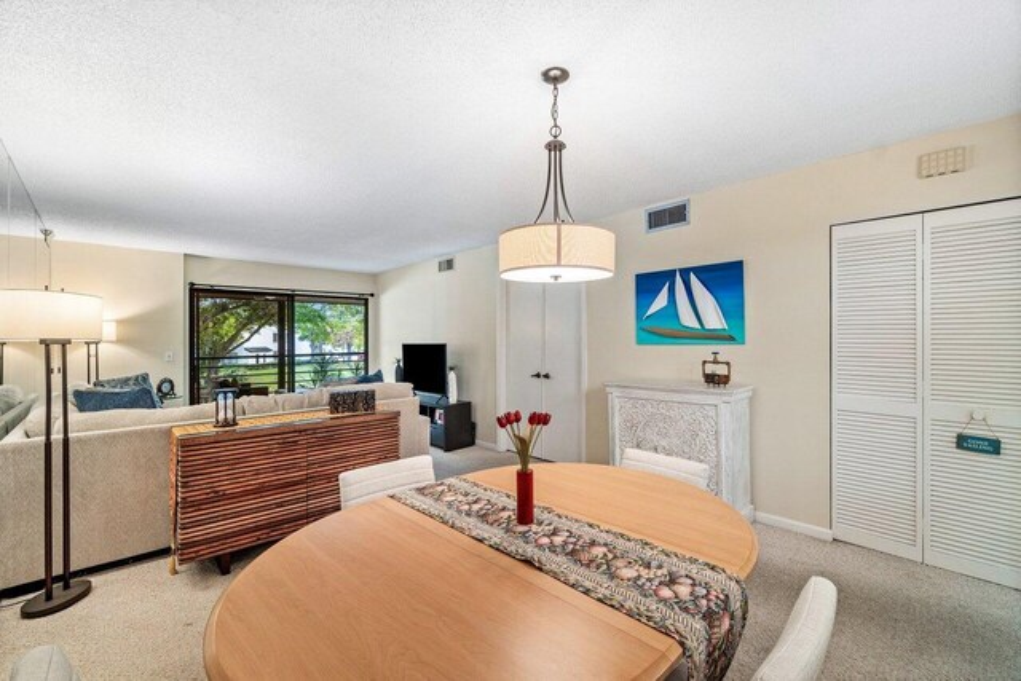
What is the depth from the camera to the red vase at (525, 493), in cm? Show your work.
Edge pixels: (526, 468), (525, 525)
Actual size across the view ≈ 18.9 cm
Size in pixels = √((526 − 525)² + (525 − 468)²) = 57 px
Focal length ≈ 430 px
Depth = focal length × actual size ÷ size in pixels = 430 × 18.9 ÷ 57 = 142.6 cm
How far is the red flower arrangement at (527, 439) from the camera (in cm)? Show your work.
Edge pixels: (520, 410), (520, 469)
Actual size across the view ≈ 19.6 cm
Size in pixels = 469 − 410 = 59 px
Depth = focal length × actual size ÷ size in pixels = 430 × 19.6 ÷ 59 = 142.8 cm
